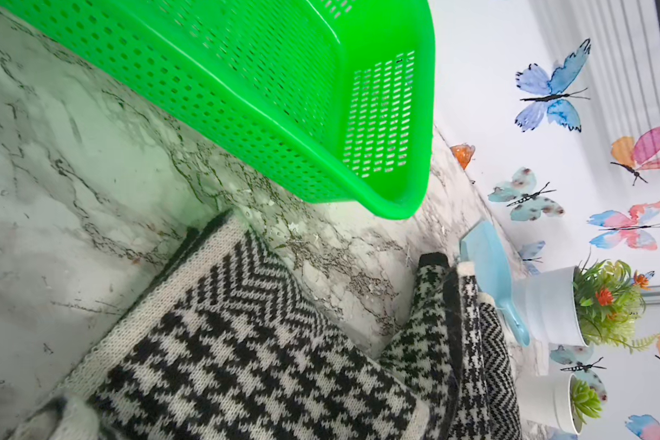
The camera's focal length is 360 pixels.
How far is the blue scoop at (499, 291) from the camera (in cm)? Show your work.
True span ≈ 20.6 cm
Edge pixels: (471, 230), (525, 346)
Apparent span = √((525 - 471)² + (346 - 230)²) = 128 px
Depth = focal length · true span / apparent span = 360 · 20.6 / 128 = 57.9 cm
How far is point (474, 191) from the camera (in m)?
0.649
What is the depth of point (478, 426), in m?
0.407
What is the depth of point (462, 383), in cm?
40.0
